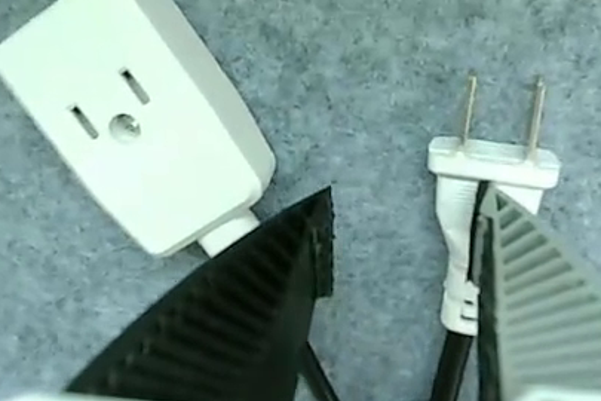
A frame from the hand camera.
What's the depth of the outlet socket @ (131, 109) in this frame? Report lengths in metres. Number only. 0.121
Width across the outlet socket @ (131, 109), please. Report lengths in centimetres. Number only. 3.3
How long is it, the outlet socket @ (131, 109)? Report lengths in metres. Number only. 0.050
